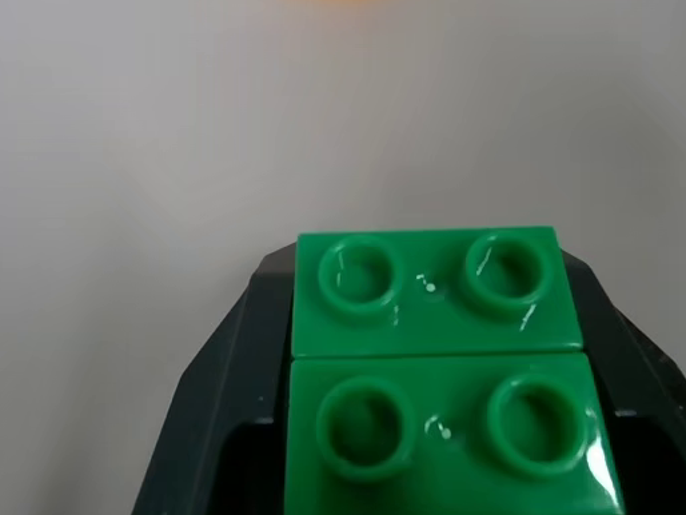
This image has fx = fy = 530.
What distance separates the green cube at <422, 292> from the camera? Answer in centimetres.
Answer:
7.0 cm
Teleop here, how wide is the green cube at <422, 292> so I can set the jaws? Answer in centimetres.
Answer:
1.7 cm
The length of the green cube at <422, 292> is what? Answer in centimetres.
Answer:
3.7 cm
